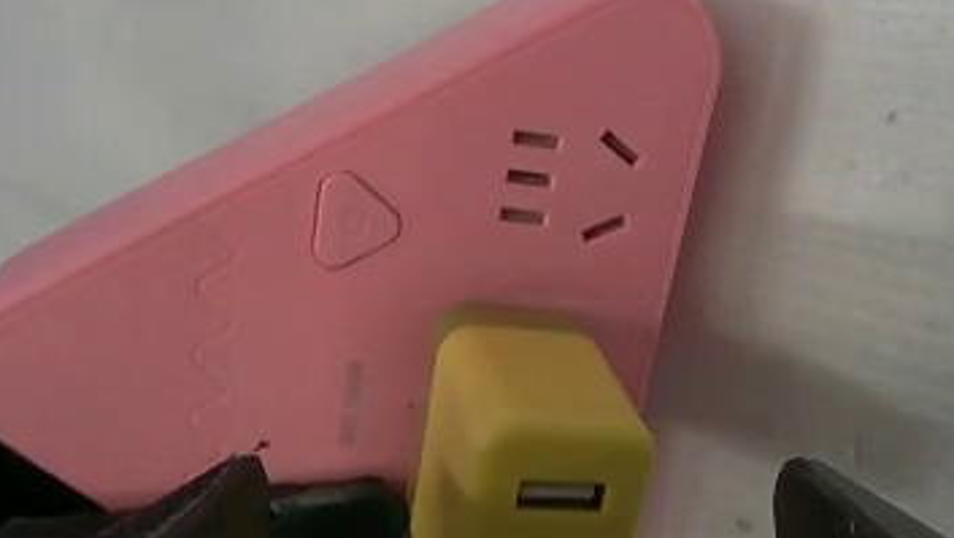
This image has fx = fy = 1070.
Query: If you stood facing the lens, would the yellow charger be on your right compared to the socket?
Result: No.
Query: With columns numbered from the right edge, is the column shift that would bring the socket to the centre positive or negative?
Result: Negative.
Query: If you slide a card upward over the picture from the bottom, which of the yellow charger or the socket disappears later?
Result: The socket.
